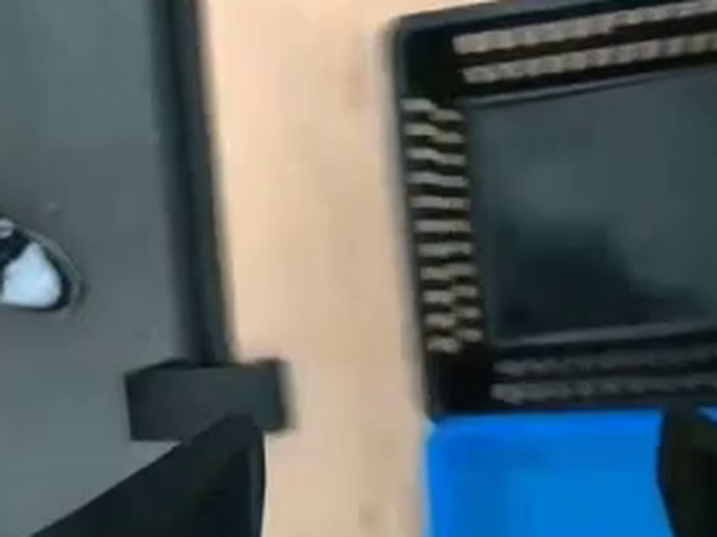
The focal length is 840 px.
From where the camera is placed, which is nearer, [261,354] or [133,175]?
[261,354]

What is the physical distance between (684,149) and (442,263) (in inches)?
3.40

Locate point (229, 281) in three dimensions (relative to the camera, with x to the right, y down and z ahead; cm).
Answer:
(-4.6, 0.5, 30.5)

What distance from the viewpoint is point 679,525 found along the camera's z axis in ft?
0.319

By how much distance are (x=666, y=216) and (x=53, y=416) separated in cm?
106.7

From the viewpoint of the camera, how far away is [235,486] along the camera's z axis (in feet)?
0.288

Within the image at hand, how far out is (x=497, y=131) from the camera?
0.278 metres

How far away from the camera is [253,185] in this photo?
30.2 cm

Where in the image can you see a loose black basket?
[710, 175]

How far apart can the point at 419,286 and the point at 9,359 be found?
1.079m

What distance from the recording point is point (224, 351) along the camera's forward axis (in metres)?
0.306

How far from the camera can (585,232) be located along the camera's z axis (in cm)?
27.1

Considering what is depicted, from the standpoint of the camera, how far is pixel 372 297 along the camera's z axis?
0.961 feet

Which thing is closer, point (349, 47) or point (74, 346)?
point (349, 47)

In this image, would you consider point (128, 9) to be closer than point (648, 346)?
No

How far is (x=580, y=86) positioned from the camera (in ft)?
0.884

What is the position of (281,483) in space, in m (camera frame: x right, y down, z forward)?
(-0.027, 0.078, 0.303)
